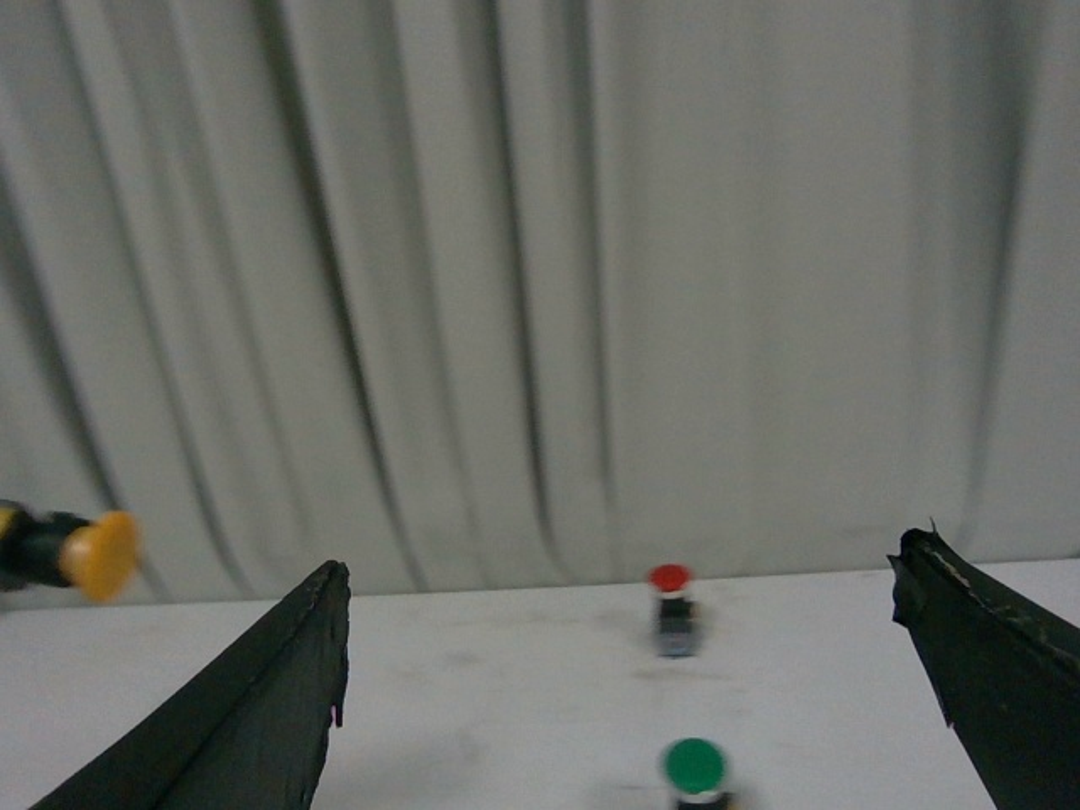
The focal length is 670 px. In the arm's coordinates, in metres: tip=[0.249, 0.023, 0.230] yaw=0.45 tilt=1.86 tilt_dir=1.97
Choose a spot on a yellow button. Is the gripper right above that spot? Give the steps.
Yellow button: at (85, 552)
Going straight down, the gripper lands: below the image
Error right in the image ≈ -0.205 m
Error up in the image ≈ 0.164 m
Image right, in the arm's axes = (cos(yaw), sin(yaw)) = (cos(0.45), sin(0.45)) = (0.900, 0.435)
Image up, in the arm's axes = (-sin(yaw), cos(yaw)) = (-0.435, 0.900)
Move = error right × image right + error up × image up = -0.205 × (0.900, 0.435) + 0.164 × (-0.435, 0.900) = (-0.256, 0.058) m
Target = tip + move = (0.249, 0.023) + (-0.256, 0.058) = (-0.007, 0.081) m
Length of the move = √((-0.256)² + 0.058²) = 0.262 m
Lined up (within 0.02 m)? 0.262 ≥ 0.02, so no
